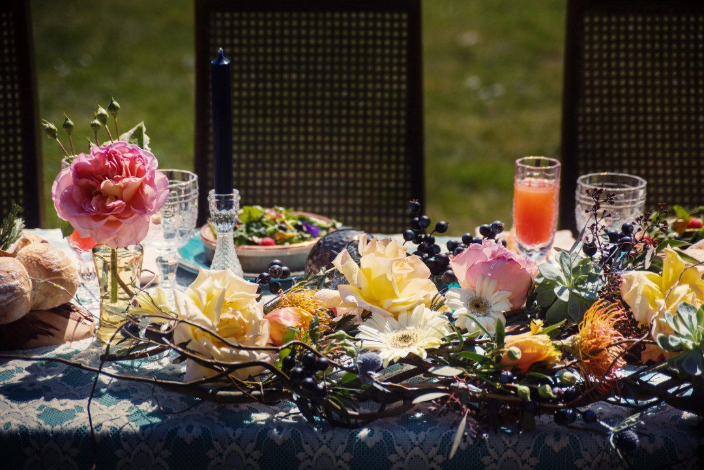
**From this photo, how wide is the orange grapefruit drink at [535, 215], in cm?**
I'd put it at 5.2 cm.

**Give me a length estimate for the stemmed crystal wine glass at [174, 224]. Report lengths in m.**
It comes to about 0.141 m.

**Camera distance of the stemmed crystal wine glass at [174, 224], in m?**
1.286 m or so.

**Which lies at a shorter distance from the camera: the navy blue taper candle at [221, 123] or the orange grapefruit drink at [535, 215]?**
The navy blue taper candle is closest.

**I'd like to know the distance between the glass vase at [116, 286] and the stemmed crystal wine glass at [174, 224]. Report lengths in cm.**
approx 14.2 cm

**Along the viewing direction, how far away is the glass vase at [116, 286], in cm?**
116.5 cm.

